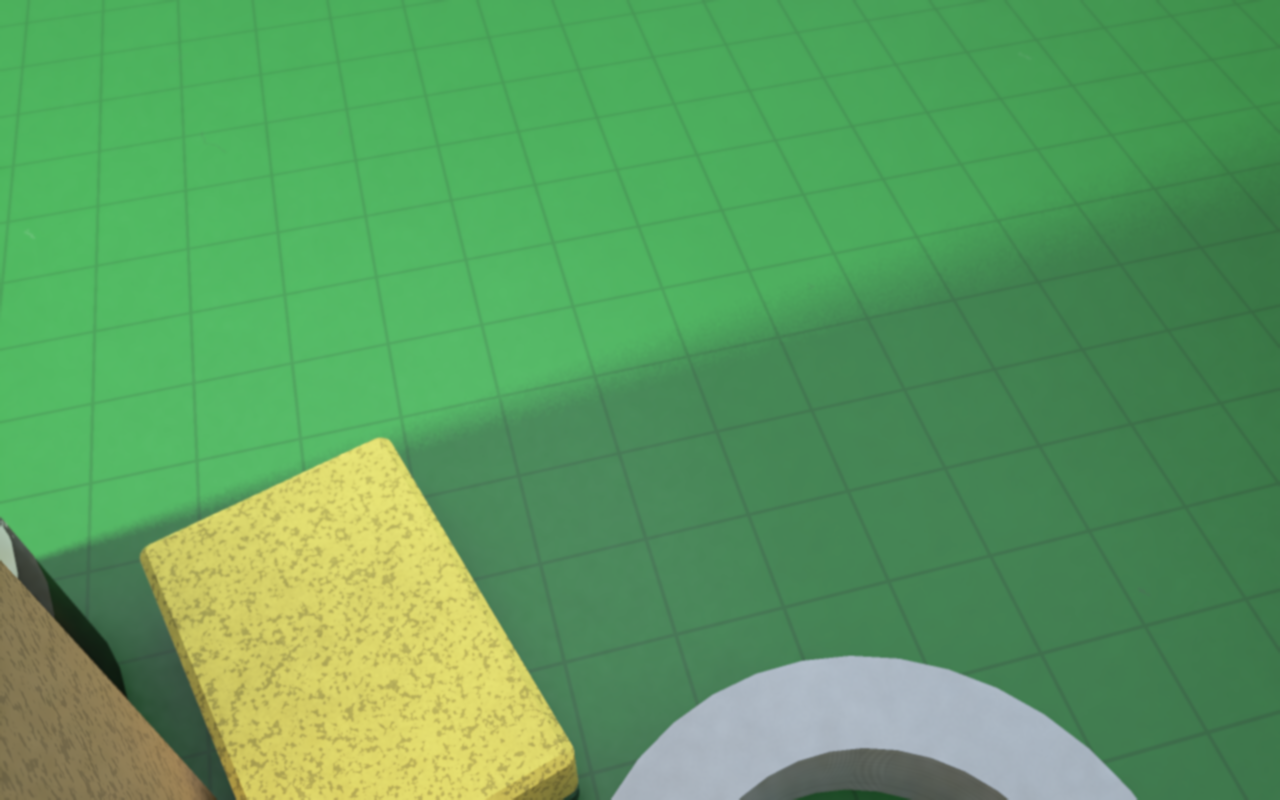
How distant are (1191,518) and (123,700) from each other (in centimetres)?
24.1

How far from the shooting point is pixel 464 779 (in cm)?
21.9

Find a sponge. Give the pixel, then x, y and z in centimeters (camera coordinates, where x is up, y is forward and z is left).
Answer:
(352, 647), at (-5.1, 23.6, 5.9)

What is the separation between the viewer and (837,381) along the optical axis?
0.310m

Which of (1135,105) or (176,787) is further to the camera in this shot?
(1135,105)

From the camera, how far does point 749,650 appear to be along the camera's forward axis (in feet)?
0.862

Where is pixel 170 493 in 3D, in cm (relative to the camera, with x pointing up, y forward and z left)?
(-2.4, 28.9, 11.8)

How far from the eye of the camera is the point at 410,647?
236mm

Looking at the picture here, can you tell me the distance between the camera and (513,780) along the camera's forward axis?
8.62 inches

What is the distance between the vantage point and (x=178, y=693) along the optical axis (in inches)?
10.13

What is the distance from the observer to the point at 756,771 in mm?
221

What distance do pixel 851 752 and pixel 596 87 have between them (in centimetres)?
24.4

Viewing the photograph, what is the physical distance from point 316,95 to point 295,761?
0.791 feet

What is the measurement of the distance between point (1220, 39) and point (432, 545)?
12.99 inches

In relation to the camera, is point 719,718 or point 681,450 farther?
point 681,450

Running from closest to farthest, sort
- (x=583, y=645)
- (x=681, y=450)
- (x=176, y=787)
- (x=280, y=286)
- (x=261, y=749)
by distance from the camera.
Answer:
(x=176, y=787)
(x=261, y=749)
(x=583, y=645)
(x=681, y=450)
(x=280, y=286)

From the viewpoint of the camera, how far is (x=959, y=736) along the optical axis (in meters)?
0.225

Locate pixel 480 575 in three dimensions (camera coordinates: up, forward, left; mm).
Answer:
(-42, 275, 38)
